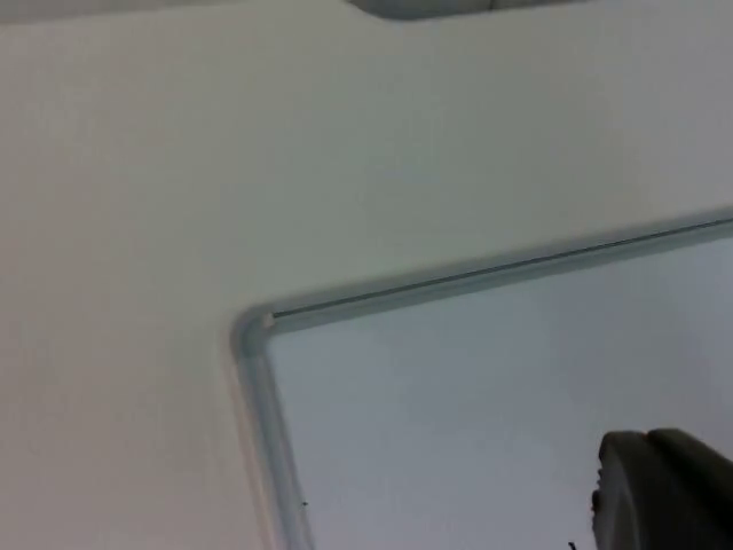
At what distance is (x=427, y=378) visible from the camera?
1.170ft

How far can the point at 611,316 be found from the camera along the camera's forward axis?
38.6cm

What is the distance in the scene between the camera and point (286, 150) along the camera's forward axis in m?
0.399

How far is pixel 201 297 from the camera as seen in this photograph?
0.358 m

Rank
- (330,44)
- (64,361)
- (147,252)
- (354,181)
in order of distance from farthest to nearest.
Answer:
1. (330,44)
2. (354,181)
3. (147,252)
4. (64,361)

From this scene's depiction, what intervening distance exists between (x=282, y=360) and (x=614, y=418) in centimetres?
17.3

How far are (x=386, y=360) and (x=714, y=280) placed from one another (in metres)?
0.199

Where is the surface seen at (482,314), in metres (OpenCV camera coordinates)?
(0.060, 0.014, 0.375)

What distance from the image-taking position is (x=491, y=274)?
0.385 m

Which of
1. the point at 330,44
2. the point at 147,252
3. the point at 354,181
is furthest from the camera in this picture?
the point at 330,44

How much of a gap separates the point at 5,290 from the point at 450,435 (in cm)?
22.8

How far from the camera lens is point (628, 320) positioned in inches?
15.24

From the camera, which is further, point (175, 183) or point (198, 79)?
point (198, 79)

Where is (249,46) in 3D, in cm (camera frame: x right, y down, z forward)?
(-7.3, -14.4, 42.2)

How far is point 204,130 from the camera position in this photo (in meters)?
0.395

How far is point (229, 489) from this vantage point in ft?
1.066

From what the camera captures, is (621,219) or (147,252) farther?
(621,219)

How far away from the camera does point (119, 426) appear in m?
0.328

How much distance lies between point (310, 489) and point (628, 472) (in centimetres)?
24.5

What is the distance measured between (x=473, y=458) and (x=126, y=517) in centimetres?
16.2

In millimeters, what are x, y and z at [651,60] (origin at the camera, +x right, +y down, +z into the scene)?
(187, -151, 472)

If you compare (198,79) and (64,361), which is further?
(198,79)
